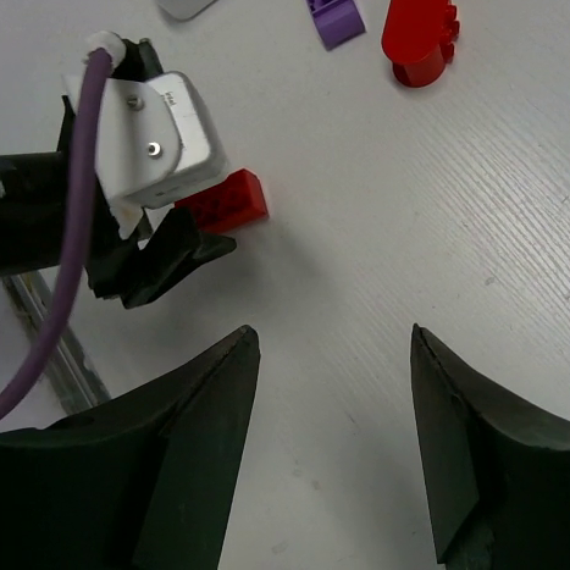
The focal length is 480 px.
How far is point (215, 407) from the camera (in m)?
0.103
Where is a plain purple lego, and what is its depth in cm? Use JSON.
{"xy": [333, 9], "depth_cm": 33.7}
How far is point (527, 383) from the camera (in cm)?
29.1
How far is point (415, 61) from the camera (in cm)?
30.2
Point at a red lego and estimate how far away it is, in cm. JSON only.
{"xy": [422, 26], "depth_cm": 30.1}
